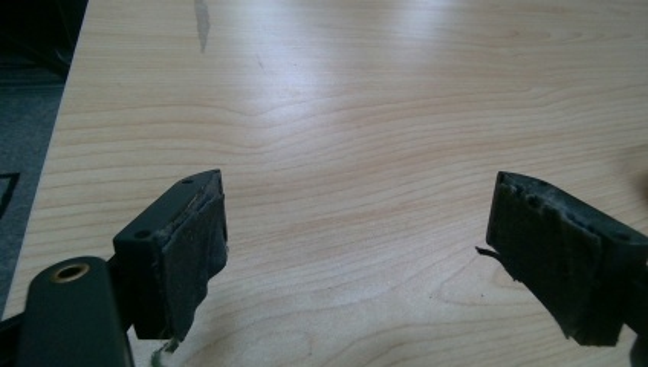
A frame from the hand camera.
How far from the camera would you say the spot at pixel 168,34 is?
A) 8.6 inches
B) 13.4 inches
C) 5.5 inches
A) 8.6 inches
So how much further back is the spot at pixel 584,40 than the spot at pixel 119,121, then?
A) 7.6 inches
B) 12.8 inches
C) 36.0 inches
D) 21.5 inches
A) 7.6 inches
What depth would a depth sensor at the camera report for the spot at pixel 17,182?
A) 116.9 inches
B) 47.6 inches
C) 30.3 inches
D) 74.6 inches
C) 30.3 inches
